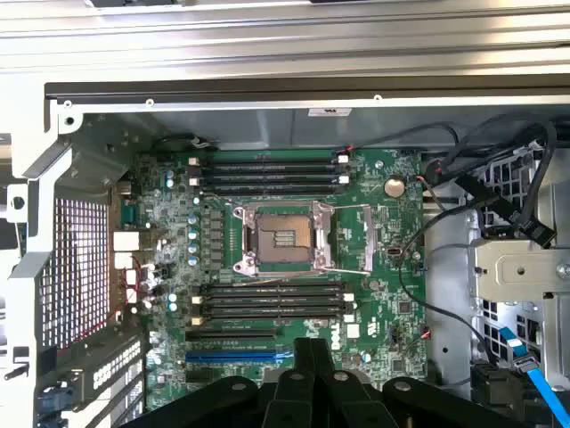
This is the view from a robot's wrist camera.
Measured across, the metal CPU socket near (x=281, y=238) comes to 0.084 m.
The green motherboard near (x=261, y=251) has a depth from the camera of 0.355 m.
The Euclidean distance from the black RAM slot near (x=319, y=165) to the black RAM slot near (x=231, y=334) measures 0.192 m.
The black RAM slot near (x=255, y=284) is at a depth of 0.354 m.
